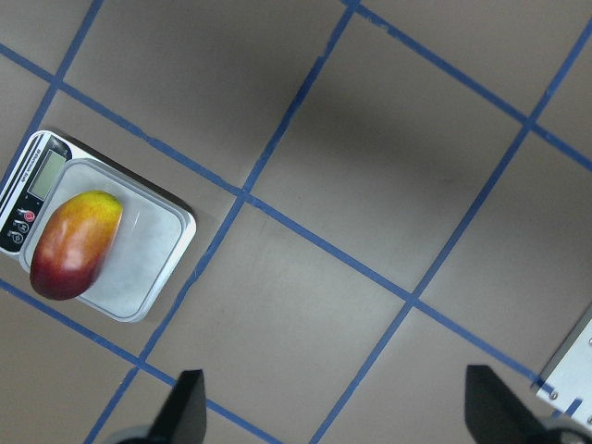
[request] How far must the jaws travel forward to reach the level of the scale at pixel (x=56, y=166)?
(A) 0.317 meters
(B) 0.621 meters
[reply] A
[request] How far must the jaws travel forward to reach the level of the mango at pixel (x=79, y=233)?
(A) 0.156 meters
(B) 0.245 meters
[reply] B
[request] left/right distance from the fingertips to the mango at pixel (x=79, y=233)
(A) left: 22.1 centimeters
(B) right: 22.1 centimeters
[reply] A
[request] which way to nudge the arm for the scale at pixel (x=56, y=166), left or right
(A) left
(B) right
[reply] A
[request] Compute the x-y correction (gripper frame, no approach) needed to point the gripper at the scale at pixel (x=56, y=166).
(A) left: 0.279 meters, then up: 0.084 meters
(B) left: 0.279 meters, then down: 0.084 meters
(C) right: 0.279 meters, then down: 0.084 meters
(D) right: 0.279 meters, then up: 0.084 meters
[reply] A
